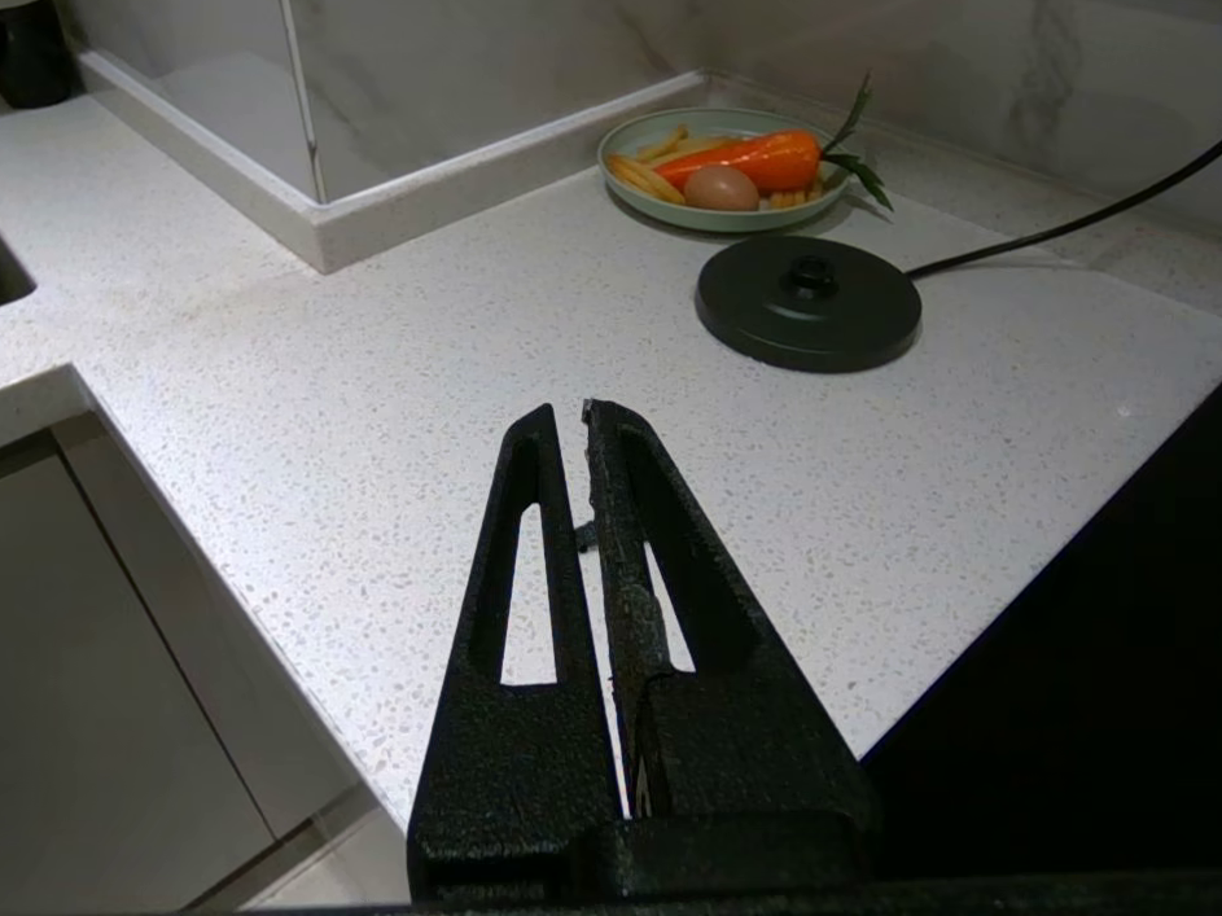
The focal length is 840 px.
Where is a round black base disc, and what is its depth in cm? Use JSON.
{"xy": [807, 302], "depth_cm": 53.2}
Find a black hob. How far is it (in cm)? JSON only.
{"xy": [1118, 743], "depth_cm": 32.6}
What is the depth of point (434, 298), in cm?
57.8
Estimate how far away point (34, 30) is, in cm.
81.0
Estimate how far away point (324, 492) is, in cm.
44.3
